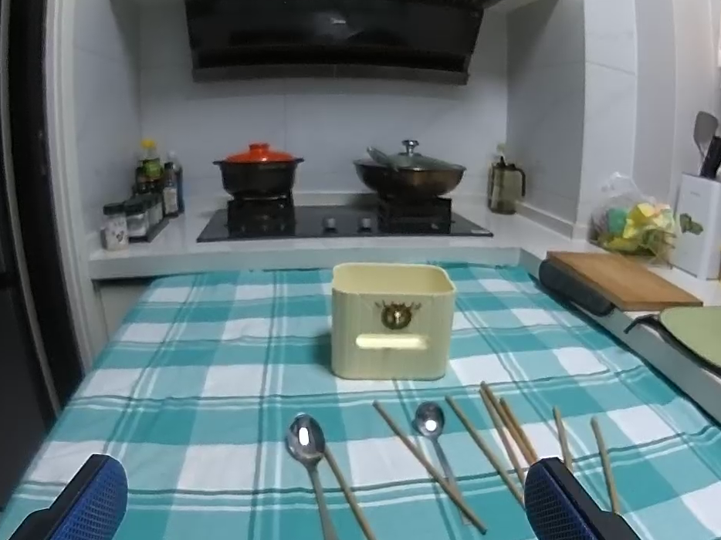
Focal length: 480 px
If the robot shifts sideways to the camera's right, does it go away from or toward the wooden board @ (620, 278)? toward
Which border of the frame, right or left, lies furthest from the stove @ (247, 219)? right
If this photo were printed on thin paper and viewed from the back against a light, which side would the stove @ (247, 219) be on, left or right? right
